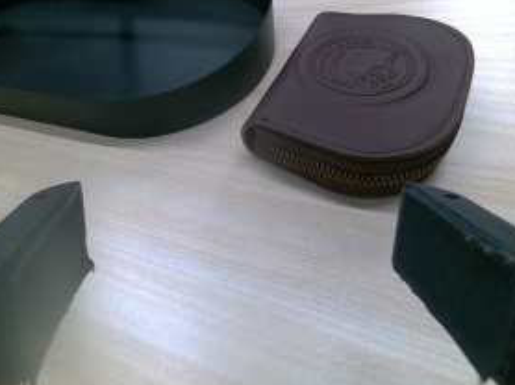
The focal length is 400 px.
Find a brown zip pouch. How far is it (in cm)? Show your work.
Location: (367, 99)
Endpoints: (287, 59), (452, 138)
Size in pixels = sqrt((452 - 287)^2 + (138 - 59)^2) = 183 px
Actual size: about 8.4 cm
Distance = focal length * actual size / size in pixels = 400 * 8.4 / 183 = 18.4 cm
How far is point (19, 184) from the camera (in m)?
0.226
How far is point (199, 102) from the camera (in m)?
0.217
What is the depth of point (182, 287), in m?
0.169
